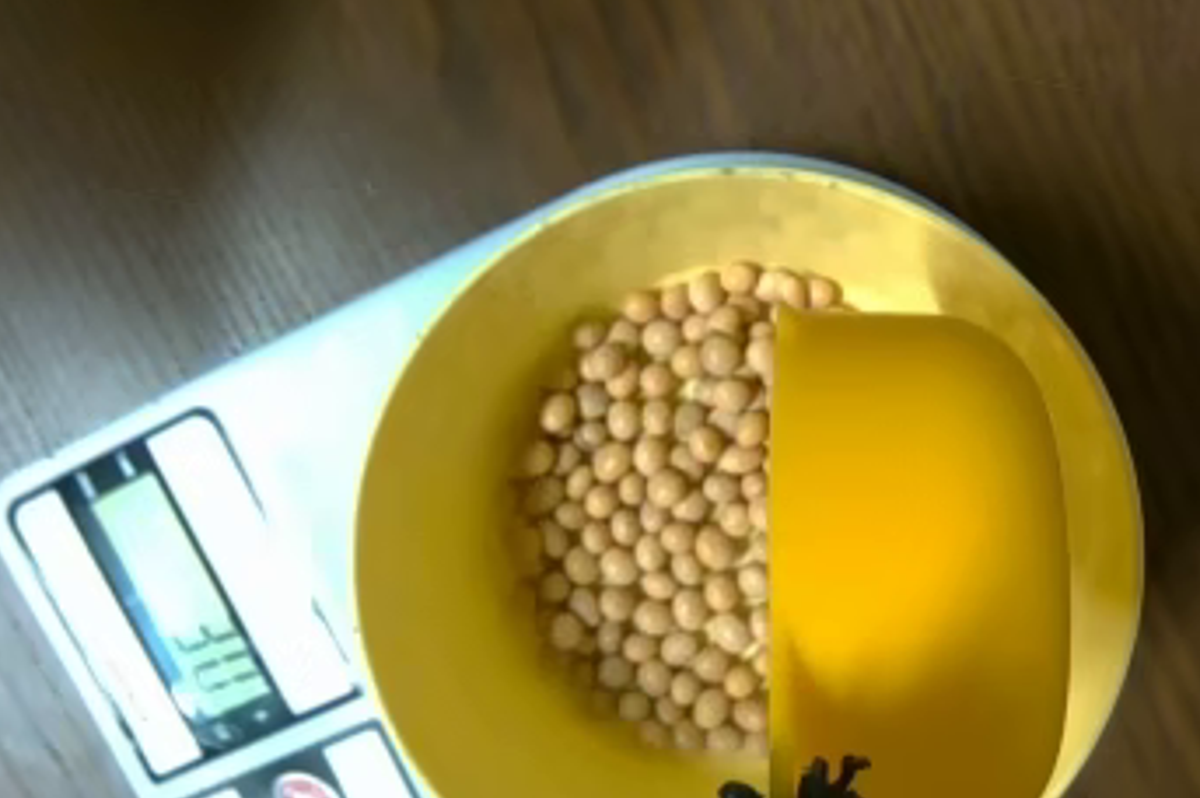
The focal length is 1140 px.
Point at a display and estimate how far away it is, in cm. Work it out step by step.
Location: (211, 670)
Edge pixels: (119, 487), (231, 712)
Size in the image = sqrt((231 - 119)^2 + (712 - 487)^2) = 251 px
Actual size ≈ 5.3 cm
Distance = focal length * actual size / size in the image = 1140 * 5.3 / 251 = 24.1 cm
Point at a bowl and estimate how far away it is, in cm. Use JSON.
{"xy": [544, 778], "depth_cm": 19.2}
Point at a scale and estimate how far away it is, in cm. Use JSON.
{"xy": [173, 530], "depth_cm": 23.4}
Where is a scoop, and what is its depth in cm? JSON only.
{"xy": [918, 533], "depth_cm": 11.4}
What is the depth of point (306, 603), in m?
0.234
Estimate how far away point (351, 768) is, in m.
0.240
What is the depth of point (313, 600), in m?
0.233
